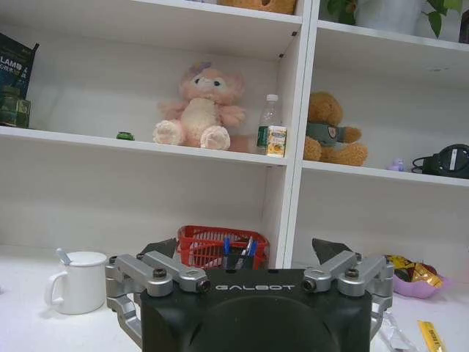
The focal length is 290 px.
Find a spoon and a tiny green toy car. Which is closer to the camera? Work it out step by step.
Spoon: pixel (64, 257), depth ≈ 52.2 cm
Tiny green toy car: pixel (125, 136), depth ≈ 71.0 cm
Compare the depths: 52.2 < 71.0
Closer to the camera: spoon
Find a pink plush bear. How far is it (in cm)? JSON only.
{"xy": [199, 108], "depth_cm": 79.2}
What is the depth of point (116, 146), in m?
0.667
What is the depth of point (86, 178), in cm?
89.7
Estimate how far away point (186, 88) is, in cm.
82.8
